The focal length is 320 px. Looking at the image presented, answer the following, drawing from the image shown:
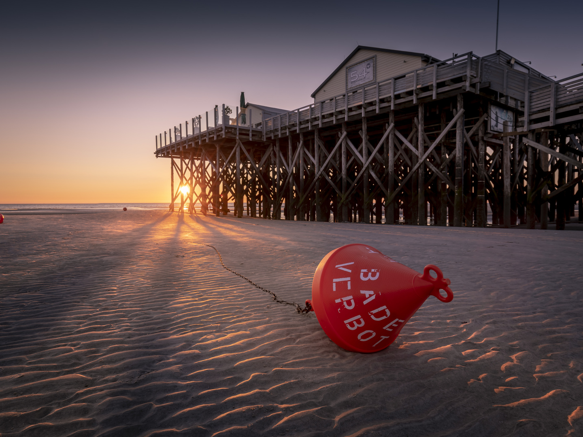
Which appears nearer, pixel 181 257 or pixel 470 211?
pixel 181 257

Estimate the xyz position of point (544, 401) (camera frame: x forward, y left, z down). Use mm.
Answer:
(1981, -1594, 1152)

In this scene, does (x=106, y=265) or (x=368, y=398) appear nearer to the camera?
(x=368, y=398)

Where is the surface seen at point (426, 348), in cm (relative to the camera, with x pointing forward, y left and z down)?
(271, -116, 111)

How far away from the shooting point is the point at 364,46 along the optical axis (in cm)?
1944

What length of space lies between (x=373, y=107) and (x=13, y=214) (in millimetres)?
33540

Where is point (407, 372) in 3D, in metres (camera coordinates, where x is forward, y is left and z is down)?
(2.36, -0.86, 1.14)

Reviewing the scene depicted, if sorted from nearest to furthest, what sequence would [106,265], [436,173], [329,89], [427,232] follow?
[106,265] < [427,232] < [436,173] < [329,89]

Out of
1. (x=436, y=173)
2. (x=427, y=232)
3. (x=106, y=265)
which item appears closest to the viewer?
(x=106, y=265)

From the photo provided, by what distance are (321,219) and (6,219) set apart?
19613mm

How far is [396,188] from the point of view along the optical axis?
17068mm

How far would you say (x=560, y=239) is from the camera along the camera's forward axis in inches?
337

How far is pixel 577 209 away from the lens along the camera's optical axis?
156 ft

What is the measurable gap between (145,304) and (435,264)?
15.8 ft

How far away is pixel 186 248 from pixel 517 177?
1650 cm

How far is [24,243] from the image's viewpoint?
352 inches

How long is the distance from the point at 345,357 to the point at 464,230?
35.2 ft

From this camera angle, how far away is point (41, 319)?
135 inches

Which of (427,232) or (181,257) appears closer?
(181,257)

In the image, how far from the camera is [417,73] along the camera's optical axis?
532 inches

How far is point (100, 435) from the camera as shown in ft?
5.72

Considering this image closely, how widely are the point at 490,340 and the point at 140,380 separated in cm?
291

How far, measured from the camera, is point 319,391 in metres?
2.13
